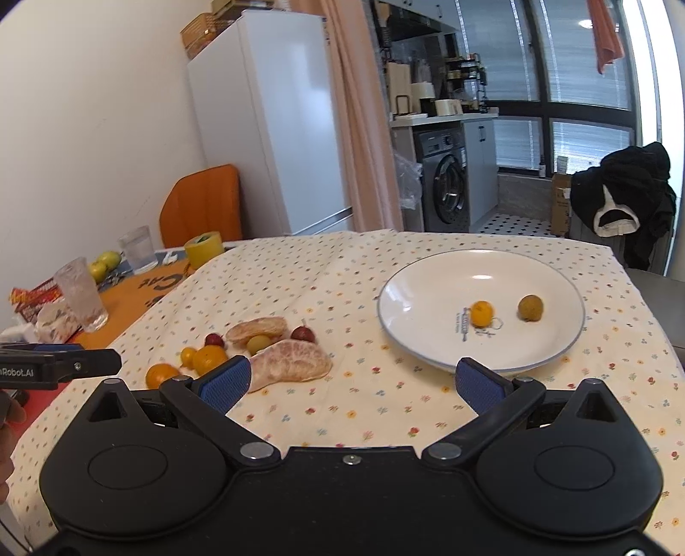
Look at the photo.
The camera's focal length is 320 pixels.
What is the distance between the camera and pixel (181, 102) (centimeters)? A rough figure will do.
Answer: 113
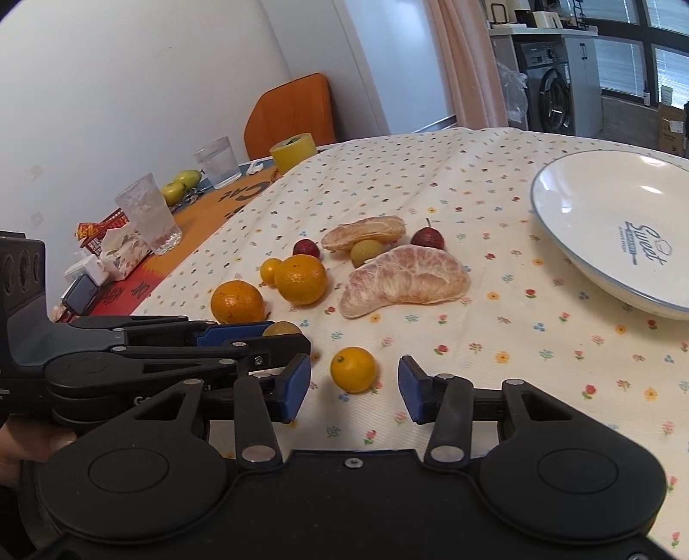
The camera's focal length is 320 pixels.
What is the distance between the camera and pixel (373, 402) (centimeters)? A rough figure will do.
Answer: 17
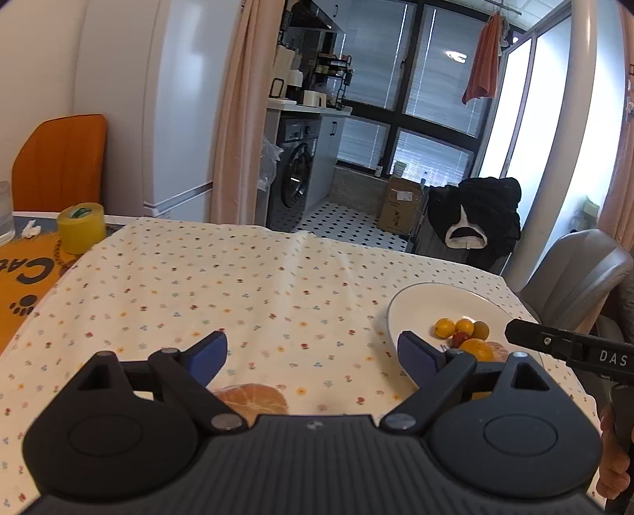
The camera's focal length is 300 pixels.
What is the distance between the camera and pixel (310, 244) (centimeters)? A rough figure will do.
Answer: 47
